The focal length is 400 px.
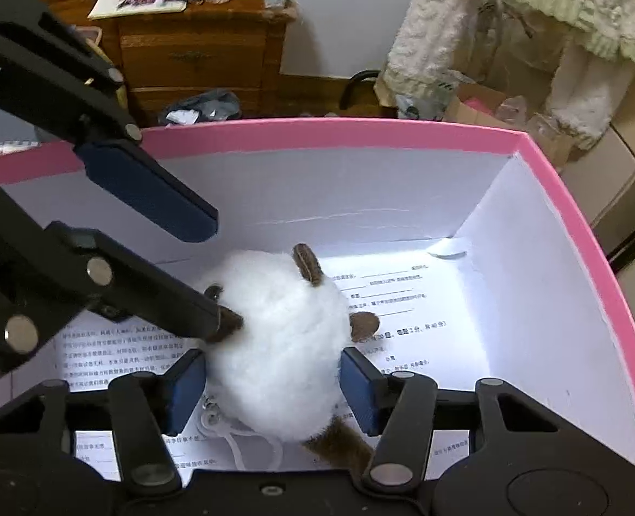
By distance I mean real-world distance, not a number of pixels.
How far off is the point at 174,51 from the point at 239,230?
2.694 feet

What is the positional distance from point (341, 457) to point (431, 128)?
0.516 ft

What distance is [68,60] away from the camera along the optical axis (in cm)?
10.6

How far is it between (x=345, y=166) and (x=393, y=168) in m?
0.03

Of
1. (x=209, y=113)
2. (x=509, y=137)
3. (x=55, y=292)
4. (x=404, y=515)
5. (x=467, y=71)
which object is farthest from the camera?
(x=467, y=71)

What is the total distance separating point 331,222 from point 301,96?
4.244 feet

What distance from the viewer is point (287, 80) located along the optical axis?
1.32m

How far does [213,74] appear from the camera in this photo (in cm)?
88.5

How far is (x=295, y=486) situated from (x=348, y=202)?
0.527ft

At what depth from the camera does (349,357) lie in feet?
0.44

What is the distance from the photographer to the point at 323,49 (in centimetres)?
126.0

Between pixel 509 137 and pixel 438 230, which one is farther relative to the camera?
pixel 438 230

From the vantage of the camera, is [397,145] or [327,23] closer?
[397,145]

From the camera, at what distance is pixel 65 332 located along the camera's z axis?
0.629 ft

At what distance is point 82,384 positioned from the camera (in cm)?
18.0

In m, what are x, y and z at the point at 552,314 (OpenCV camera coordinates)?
(0.118, 0.027, 0.177)

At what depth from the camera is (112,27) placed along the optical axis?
73.6 cm

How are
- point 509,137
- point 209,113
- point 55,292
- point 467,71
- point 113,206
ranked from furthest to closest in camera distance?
point 467,71
point 209,113
point 509,137
point 113,206
point 55,292

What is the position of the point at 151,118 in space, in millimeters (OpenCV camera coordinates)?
(-422, -367, 944)

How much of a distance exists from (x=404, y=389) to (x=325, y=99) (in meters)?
1.45

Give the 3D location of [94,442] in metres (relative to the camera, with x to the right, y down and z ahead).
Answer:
(-0.109, 0.092, 0.164)

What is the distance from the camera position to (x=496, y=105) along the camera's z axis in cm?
86.9

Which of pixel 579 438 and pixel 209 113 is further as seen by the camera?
pixel 209 113
